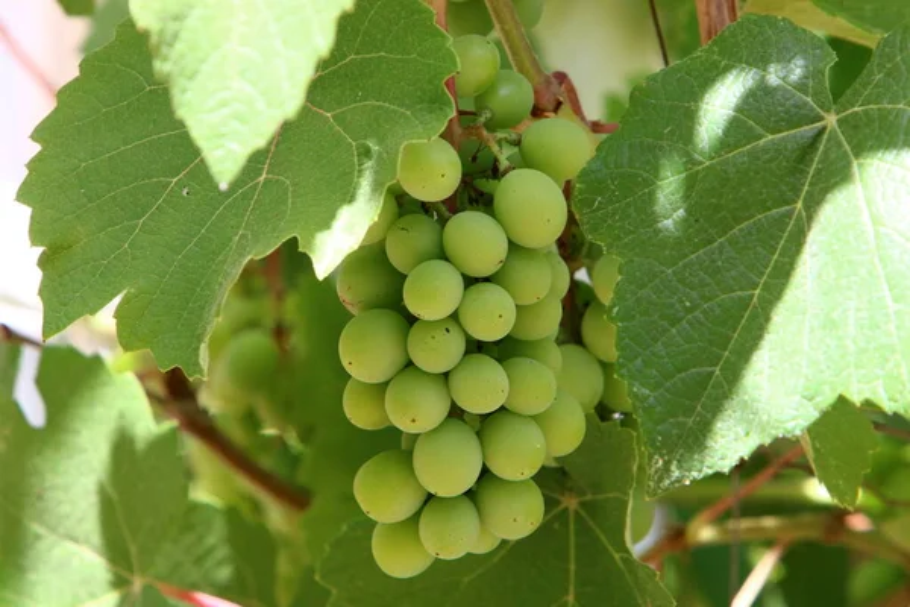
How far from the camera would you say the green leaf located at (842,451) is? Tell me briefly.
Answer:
The green leaf located at (842,451) sits about 38.6 centimeters away.
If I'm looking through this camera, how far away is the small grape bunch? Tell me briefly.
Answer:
Roughly 35.2 centimeters from the viewpoint.
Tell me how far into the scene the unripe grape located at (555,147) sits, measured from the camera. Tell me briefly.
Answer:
Around 35.8 centimeters.
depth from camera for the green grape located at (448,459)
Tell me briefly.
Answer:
Somewhere near 34.6 centimeters.
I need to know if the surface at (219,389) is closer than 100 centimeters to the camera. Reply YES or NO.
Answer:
YES
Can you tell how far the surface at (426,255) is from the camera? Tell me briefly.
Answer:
About 34.6 centimeters.
